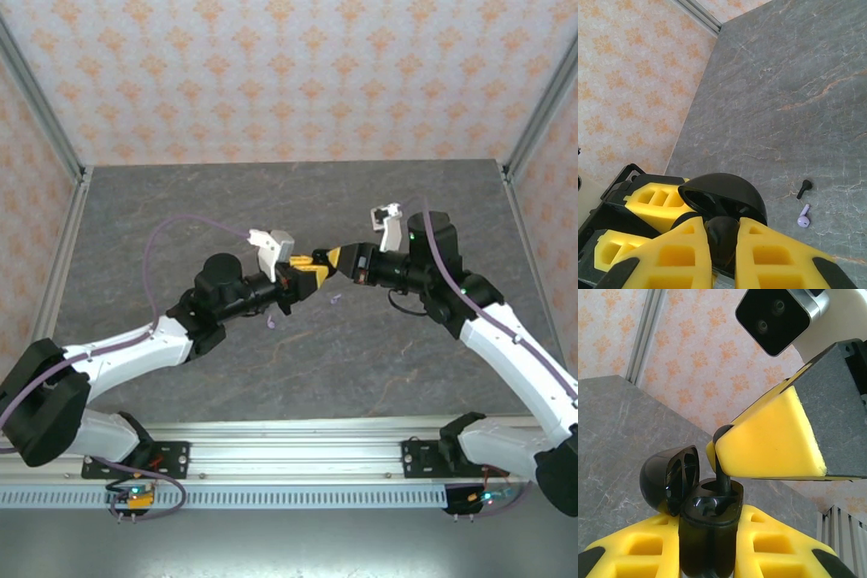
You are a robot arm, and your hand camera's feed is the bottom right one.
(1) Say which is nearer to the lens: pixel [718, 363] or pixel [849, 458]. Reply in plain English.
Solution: Pixel [849, 458] is closest.
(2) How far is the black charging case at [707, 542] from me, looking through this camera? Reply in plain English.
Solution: Maybe 2.8 inches.
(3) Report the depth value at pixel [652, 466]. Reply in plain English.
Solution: Roughly 3.1 inches.
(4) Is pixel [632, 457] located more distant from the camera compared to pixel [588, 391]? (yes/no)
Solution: No.
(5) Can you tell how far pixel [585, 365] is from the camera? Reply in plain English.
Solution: 24.0 inches from the camera.
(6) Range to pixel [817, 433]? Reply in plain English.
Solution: The camera is 3.5 inches from pixel [817, 433].
